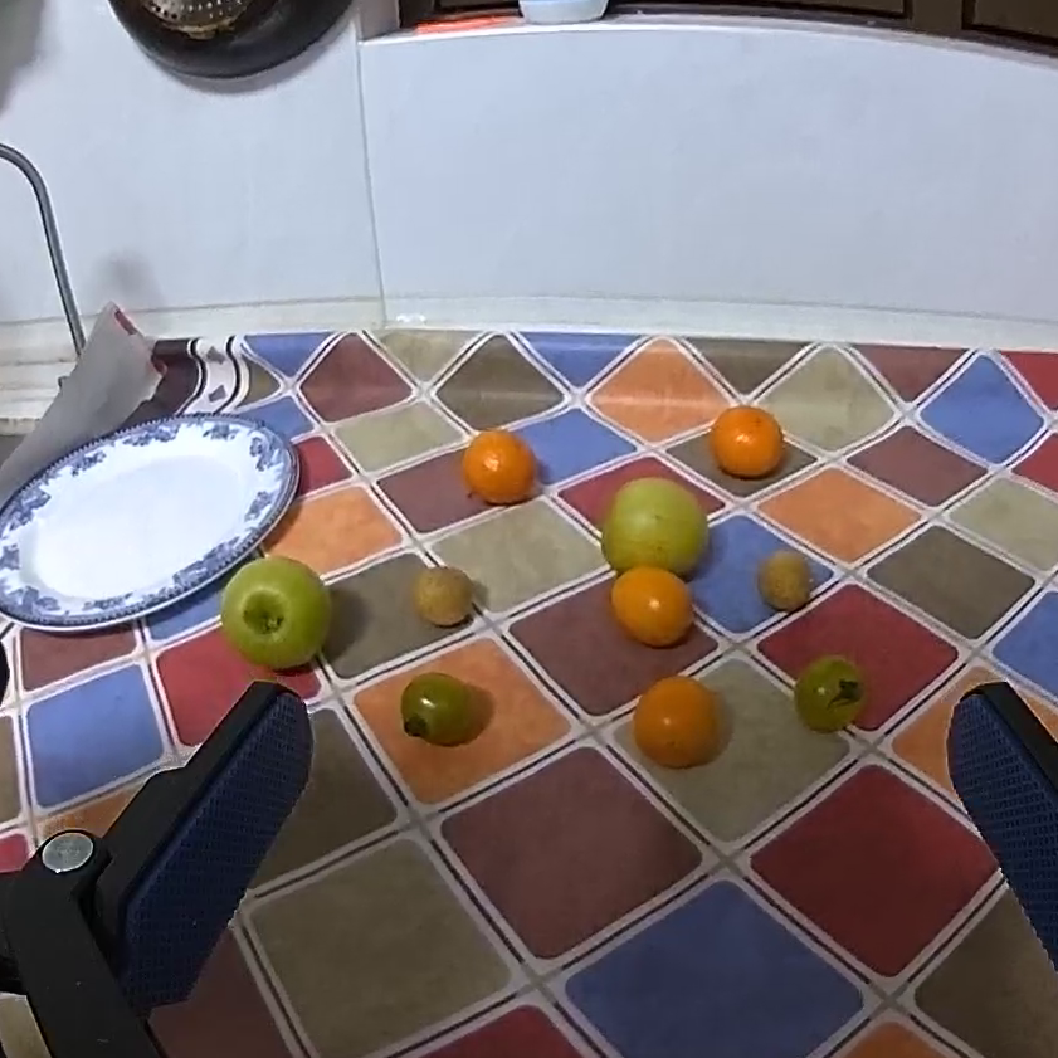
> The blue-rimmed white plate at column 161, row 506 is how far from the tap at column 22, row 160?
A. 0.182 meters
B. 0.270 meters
B
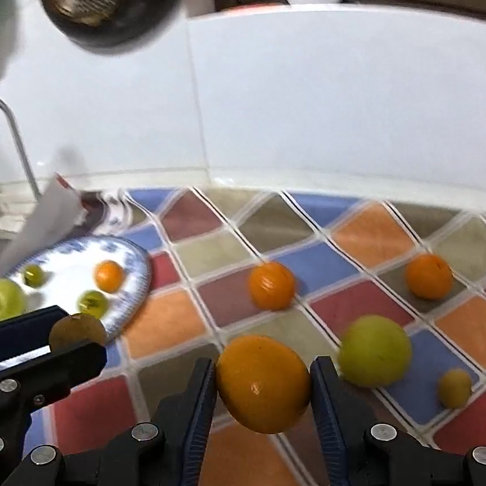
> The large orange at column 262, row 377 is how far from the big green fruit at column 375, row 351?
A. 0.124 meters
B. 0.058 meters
A
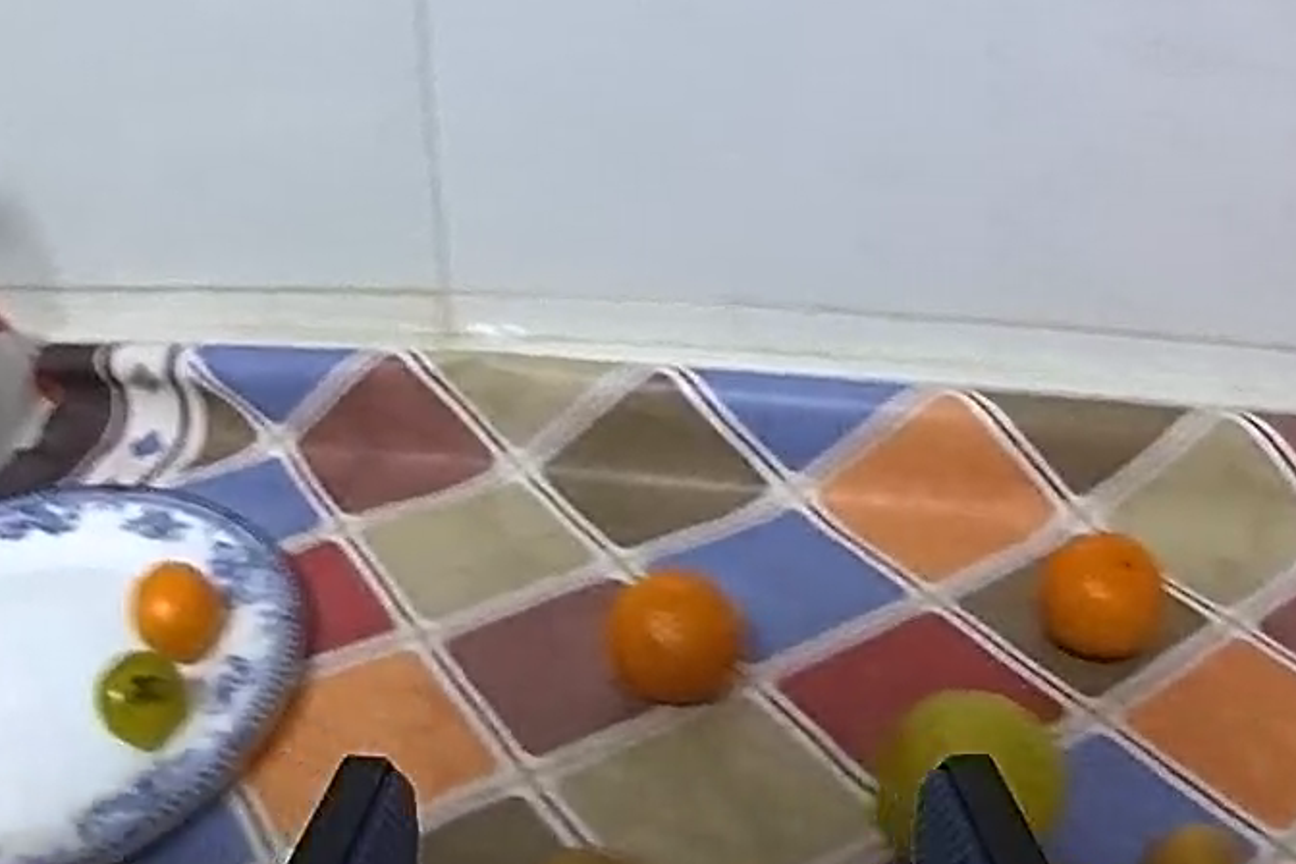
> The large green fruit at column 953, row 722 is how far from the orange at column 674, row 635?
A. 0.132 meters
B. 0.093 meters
B
